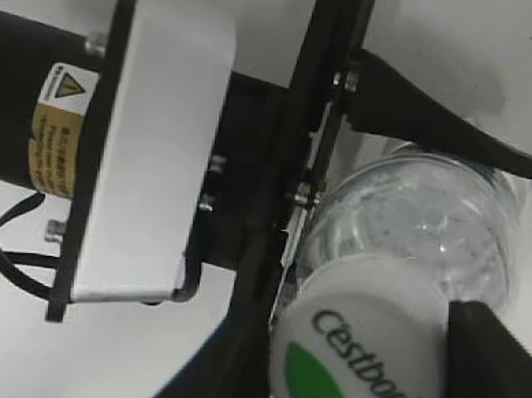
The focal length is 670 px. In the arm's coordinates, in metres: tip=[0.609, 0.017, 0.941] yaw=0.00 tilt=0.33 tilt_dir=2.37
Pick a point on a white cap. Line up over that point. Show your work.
White cap: at (357, 374)
Where the gripper would land: (360, 352)
Gap right in the picture ~ 0.000 m
Gap up in the picture ~ -0.004 m
Picture right, in the arm's axes = (cos(yaw), sin(yaw)) = (cos(0.00), sin(0.00)) = (1.000, 0.000)
Picture up, in the arm's axes = (-sin(yaw), cos(yaw)) = (0.000, 1.000)
Move = gap right * picture right + gap up * picture up = 0.000 * (1.000, 0.000) + (-0.004) * (0.000, 1.000) = (0.000, -0.004) m
Goal = tip + move = (0.609, 0.017) + (0.000, -0.004) = (0.609, 0.013) m
Length of the move = sqrt(0.000**2 + (-0.004)**2) = 0.004 m
Already lined up (within 0.02 m)? 0.004 < 0.02, so yes
